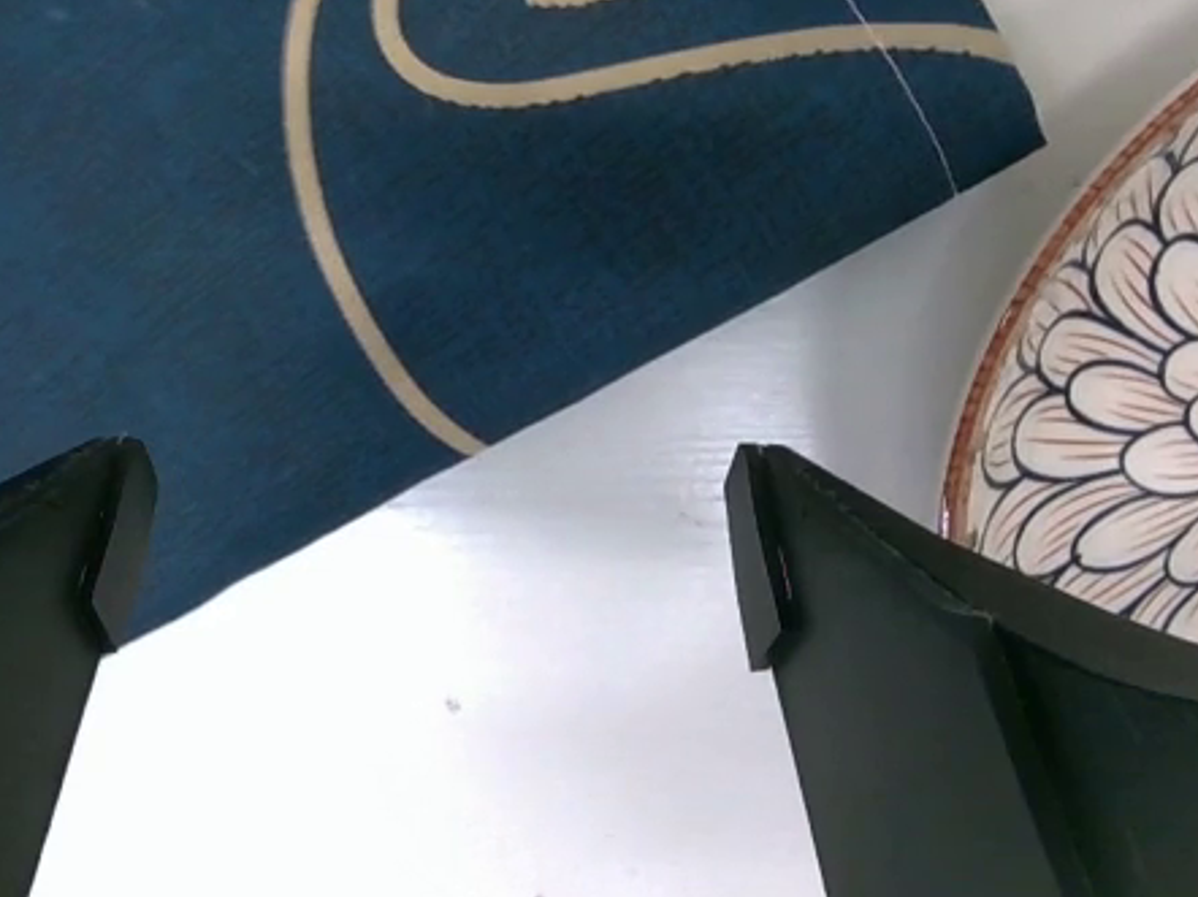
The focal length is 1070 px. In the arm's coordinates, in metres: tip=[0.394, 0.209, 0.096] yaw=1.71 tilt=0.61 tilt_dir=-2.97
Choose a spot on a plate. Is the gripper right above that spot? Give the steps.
Plate: at (1172, 421)
Going straight down, the gripper lands at: (458, 327)
Gap right in the image ≈ 0.158 m
Gap up in the image ≈ -0.022 m
Image right, in the arm's axes = (cos(yaw), sin(yaw)) = (cos(1.71), sin(1.71)) = (-0.139, 0.990)
Image up, in the arm's axes = (-sin(yaw), cos(yaw)) = (-0.990, -0.139)
Move = gap right · image right + gap up · image up = 0.158 · (-0.139, 0.990) + (-0.022) · (-0.990, -0.139) = (0.000, 0.159) m
Goal = tip + move = (0.394, 0.209) + (0.000, 0.159) = (0.394, 0.368) m
Distance to move = √(0.000² + 0.159²) = 0.159 m
Lined up (within 0.02 m)? 0.159 ≥ 0.02, so no
